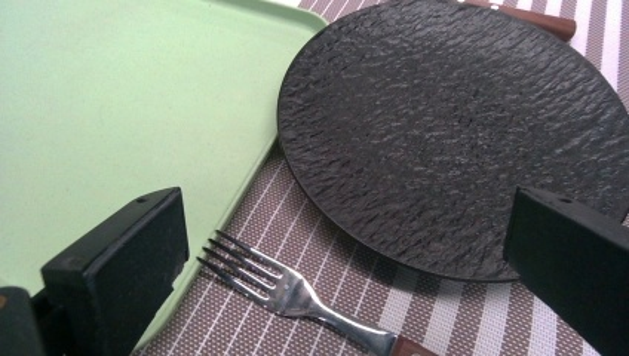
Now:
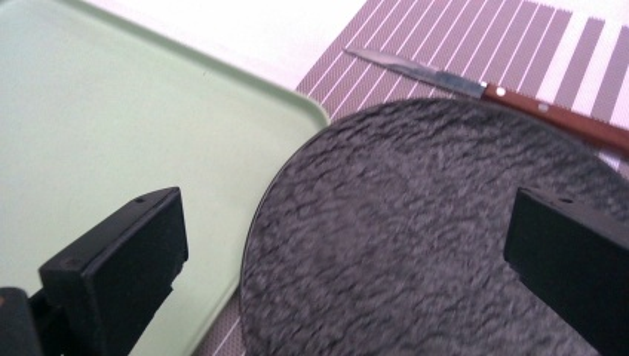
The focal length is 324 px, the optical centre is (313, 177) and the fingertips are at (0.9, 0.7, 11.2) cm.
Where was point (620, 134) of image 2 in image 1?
[560, 22]
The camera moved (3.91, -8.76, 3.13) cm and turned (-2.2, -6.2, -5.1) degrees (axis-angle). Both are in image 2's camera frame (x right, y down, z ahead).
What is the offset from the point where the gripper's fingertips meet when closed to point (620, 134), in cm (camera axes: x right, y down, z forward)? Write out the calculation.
Match in image 1: (560, 22)
Lens distortion: small
Corrected for the turn = (560, 22) rotated by (2.2, 6.2, 5.1) degrees = (642, 17)
Shift in y = 17 − 134 = -117 px
Pixels from centre = 17 − 177 = -160 px
Depth = (focal length × move down − pixels from centre × move ahead) / shift = (324 × (-8.76) − (-160) × 3.13) / (-117) = (-2838.24 − (-500.8)) / (-117) = -2337.44 / (-117) = 20.0 cm
Right of the camera ≈ 19.1 cm
Down from the camera ≈ -2.7 cm
Offset = (right, down, depth) − fingertips = (19.1, -2.7, 20.0) − (0.9, 0.7, 11.2) = (18.2, -3.4, 8.8) cm
Would the fingertips close on that exact spot? no
